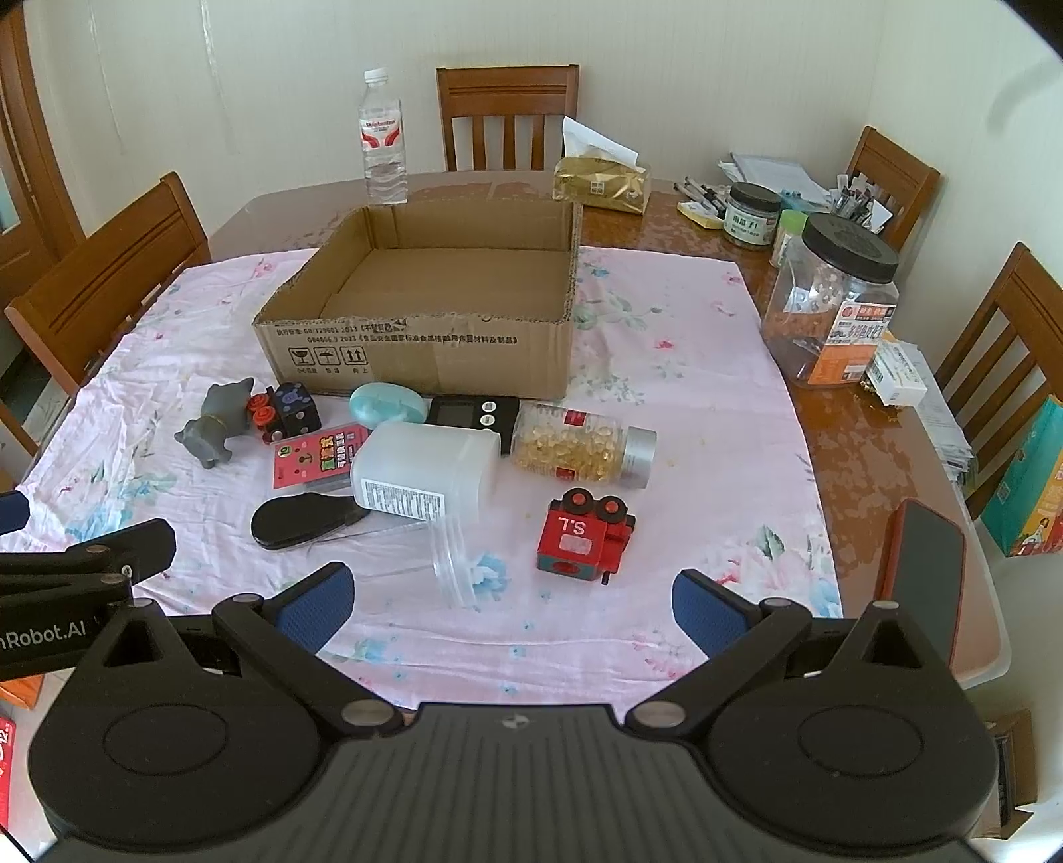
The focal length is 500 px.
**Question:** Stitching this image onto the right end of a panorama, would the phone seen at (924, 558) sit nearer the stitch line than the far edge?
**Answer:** No

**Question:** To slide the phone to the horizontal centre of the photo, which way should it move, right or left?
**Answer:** Left

